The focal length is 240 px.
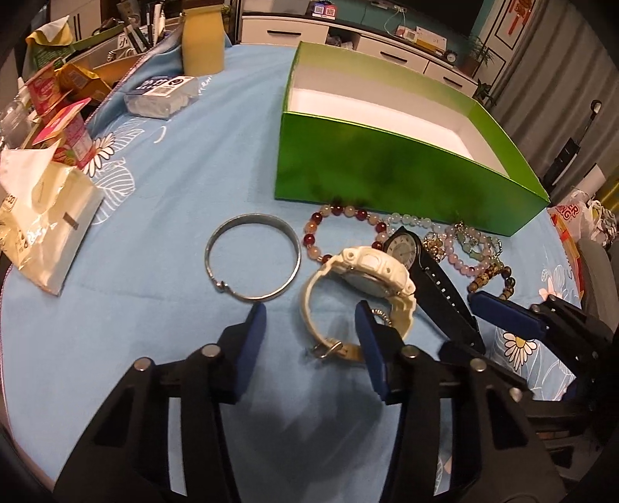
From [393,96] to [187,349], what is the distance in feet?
1.191

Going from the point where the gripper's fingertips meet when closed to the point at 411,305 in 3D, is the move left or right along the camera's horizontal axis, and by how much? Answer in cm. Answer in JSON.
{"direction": "right", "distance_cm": 5.8}

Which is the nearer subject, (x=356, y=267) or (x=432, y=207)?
(x=356, y=267)

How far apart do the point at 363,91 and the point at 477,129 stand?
0.181 metres

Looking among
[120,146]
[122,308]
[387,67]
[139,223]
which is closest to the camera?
[122,308]

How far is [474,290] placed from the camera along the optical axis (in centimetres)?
16.1

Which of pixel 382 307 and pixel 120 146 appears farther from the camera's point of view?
pixel 120 146

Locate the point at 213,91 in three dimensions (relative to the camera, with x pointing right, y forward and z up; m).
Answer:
(-0.124, 0.242, 0.198)

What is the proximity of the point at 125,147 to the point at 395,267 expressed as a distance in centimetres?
26.7

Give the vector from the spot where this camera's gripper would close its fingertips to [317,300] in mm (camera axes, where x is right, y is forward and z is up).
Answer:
(5, 12, 1)

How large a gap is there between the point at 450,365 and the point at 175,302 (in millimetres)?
146

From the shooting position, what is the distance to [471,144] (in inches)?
10.89

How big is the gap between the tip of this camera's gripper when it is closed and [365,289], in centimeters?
3.6

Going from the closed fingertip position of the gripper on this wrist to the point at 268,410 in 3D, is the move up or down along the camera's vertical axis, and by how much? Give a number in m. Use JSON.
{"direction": "down", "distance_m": 0.055}

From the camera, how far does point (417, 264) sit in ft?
0.444

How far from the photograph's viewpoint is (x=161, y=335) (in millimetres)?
114

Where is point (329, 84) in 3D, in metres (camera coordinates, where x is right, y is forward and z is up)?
(0.026, 0.263, 0.214)

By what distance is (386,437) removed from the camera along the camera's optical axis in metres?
0.104

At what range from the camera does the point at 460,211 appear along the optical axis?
0.177 m

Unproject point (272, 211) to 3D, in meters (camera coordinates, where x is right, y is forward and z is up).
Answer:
(-0.027, 0.168, 0.025)

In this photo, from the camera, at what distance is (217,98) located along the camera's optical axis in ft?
0.766

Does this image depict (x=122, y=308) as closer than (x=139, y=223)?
Yes

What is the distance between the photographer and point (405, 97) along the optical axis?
0.881 feet

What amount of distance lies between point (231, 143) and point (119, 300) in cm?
16.0

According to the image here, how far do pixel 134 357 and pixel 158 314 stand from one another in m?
0.034

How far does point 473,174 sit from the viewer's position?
5.45 inches

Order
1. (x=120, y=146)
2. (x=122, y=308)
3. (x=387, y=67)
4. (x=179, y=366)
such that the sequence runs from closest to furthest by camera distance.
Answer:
(x=179, y=366) < (x=122, y=308) < (x=120, y=146) < (x=387, y=67)
